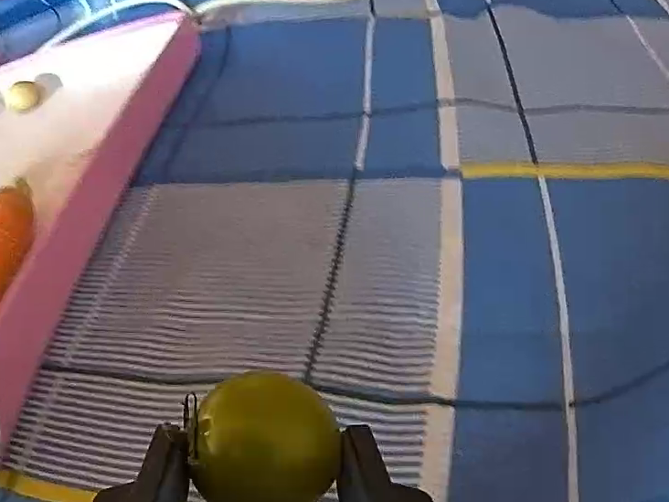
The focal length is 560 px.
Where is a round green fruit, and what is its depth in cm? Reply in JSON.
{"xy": [270, 445], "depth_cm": 10.4}
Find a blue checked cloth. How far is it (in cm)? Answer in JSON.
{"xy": [640, 247], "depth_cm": 16.7}
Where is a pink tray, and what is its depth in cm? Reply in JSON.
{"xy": [91, 238], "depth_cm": 23.4}
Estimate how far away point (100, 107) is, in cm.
33.1
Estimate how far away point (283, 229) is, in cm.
22.1
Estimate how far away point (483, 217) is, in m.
0.20
